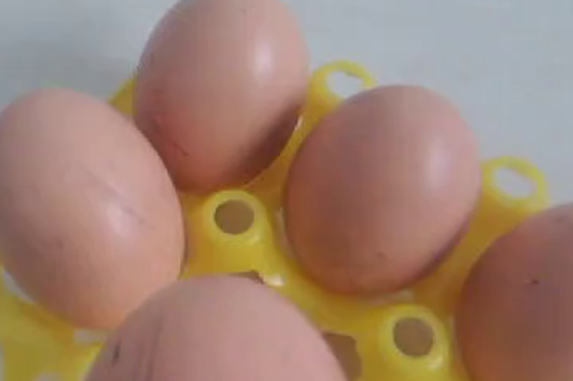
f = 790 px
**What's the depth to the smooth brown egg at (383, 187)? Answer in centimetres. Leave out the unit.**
16.1

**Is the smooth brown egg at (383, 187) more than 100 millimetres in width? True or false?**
false

